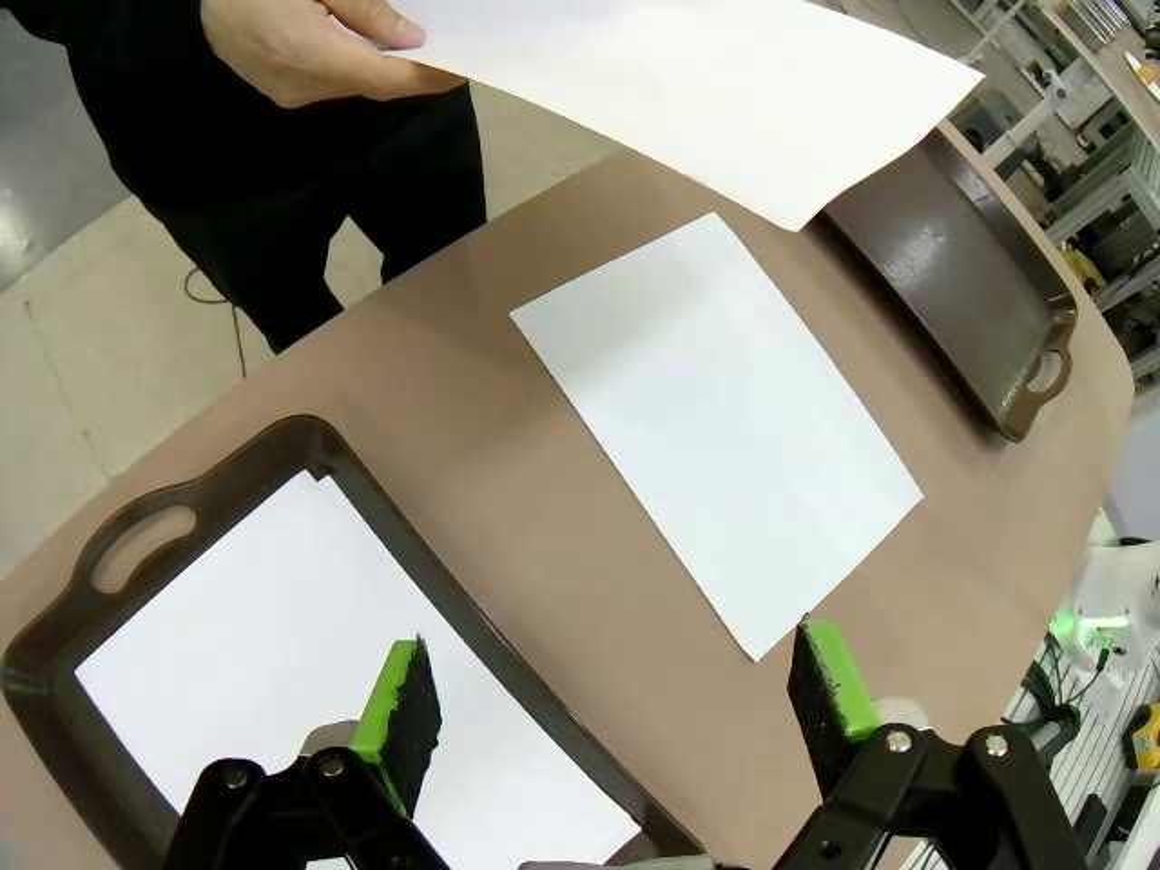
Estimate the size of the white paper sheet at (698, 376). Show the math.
Actual size ≈ 29.4 cm
Endpoints: (618, 261), (840, 581)
Size in the image = √((840 - 618)² + (581 - 261)²) = 389 px
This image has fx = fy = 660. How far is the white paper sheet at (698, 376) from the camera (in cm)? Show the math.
Distance = focal length · actual size / size in the image = 660 · 29.4 / 389 = 49.9 cm
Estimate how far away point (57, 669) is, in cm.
30.0
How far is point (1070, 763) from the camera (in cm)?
63.4
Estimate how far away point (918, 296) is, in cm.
55.9
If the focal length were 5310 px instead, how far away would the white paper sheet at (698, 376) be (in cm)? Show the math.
Distance = focal length · actual size / size in the image = 5310 · 29.4 / 389 = 401.3 cm
